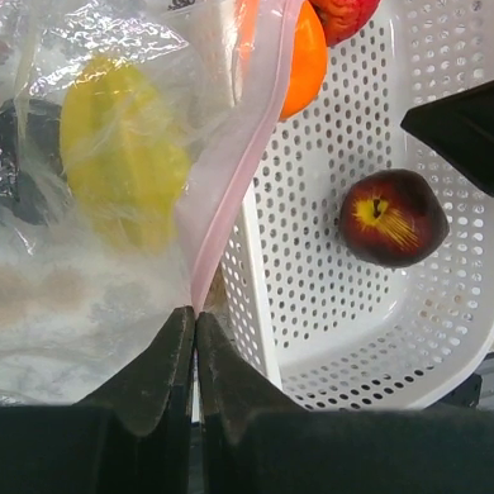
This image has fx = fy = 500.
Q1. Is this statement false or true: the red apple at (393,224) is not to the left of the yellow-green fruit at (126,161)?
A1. True.

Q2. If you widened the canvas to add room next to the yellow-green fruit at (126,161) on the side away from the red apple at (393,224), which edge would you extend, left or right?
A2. Left.

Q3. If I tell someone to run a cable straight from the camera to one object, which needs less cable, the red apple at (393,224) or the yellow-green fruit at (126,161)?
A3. The yellow-green fruit.

